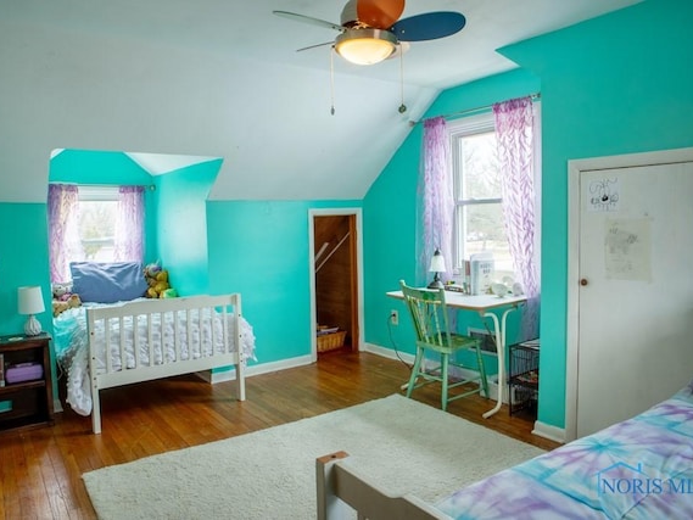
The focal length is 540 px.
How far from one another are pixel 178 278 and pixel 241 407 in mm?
1815

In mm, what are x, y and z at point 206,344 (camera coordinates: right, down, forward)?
(-1069, 641, 4105)

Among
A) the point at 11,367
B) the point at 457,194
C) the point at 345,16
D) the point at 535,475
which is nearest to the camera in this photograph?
the point at 535,475

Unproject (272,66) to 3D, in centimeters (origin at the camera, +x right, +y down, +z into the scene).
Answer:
(-49, -129, 358)

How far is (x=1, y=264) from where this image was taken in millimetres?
3841

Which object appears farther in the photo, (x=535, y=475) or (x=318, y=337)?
(x=318, y=337)

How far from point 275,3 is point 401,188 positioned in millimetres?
2735

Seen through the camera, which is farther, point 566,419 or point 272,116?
point 272,116

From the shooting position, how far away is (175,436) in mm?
3489

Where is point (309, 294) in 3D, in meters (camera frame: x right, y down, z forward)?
(-0.36, 0.33, 5.26)

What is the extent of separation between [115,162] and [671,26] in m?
5.03

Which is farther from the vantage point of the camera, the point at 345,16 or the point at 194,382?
the point at 194,382

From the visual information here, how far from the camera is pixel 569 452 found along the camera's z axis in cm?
173

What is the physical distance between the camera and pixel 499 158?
3.97 meters

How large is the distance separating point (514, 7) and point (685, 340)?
1.87 metres

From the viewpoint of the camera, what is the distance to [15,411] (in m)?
3.75

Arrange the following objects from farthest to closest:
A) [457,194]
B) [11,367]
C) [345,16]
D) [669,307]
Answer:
1. [457,194]
2. [11,367]
3. [669,307]
4. [345,16]

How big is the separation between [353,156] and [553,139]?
2027 millimetres

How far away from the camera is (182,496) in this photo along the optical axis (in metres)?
2.71

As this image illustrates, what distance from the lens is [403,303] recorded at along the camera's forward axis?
5.17 meters

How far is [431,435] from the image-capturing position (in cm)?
339

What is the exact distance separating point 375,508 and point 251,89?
10.2ft

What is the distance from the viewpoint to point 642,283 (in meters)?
2.88
